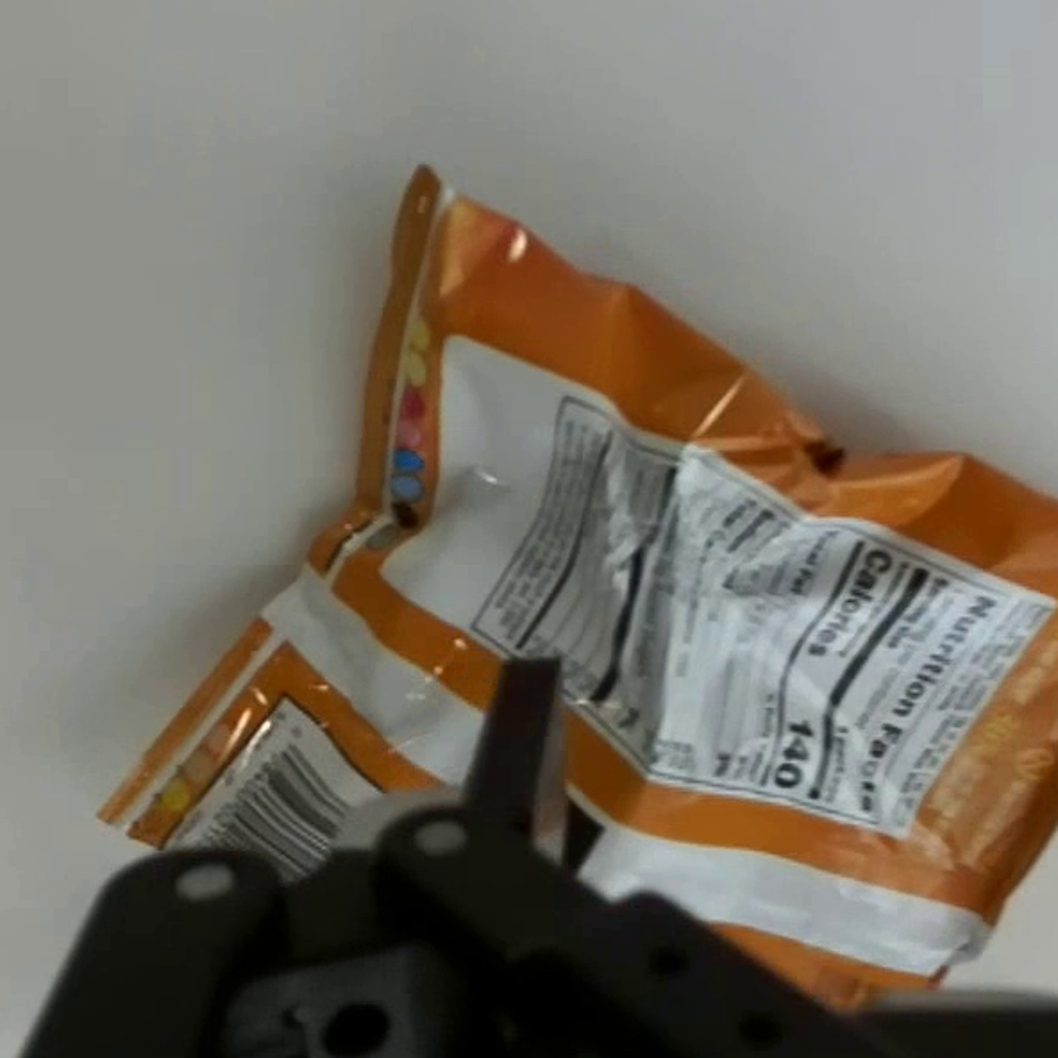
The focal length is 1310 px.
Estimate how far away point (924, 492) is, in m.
0.217
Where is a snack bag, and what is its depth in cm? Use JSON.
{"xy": [871, 642], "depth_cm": 22.3}
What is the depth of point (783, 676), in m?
0.219
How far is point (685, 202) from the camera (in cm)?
22.1
